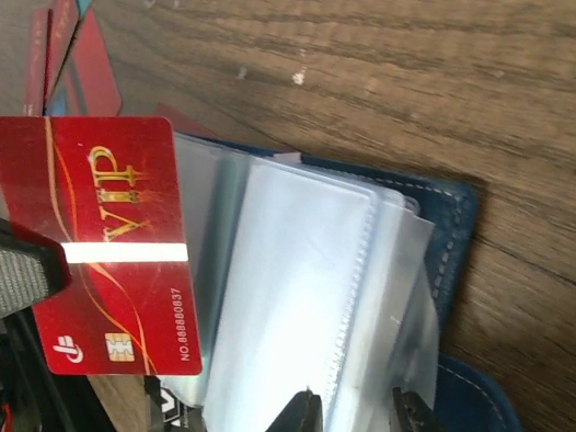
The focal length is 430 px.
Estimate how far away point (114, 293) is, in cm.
13.7
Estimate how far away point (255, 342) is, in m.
0.130
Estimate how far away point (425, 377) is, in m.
0.102
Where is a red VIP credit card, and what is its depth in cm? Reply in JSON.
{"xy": [89, 185], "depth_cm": 12.6}
